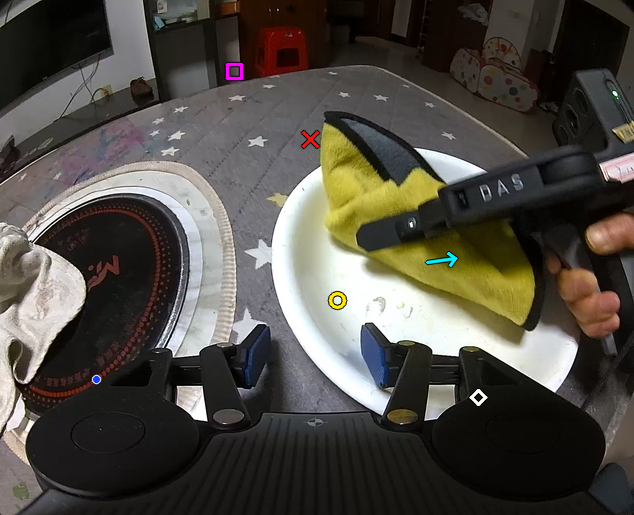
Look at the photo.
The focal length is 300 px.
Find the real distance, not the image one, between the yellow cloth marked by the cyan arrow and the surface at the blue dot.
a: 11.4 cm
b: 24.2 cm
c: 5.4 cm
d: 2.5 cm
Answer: b
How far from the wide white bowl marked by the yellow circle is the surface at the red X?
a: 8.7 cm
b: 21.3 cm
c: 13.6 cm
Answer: b
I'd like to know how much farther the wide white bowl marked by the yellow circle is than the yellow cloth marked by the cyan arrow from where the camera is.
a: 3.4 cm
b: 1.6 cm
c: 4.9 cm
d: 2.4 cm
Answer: a
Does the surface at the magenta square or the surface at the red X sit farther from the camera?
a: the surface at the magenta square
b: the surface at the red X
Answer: a
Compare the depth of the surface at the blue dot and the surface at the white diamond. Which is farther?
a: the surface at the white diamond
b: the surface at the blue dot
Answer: b
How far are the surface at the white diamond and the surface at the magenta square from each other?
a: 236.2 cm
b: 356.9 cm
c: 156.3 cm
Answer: a
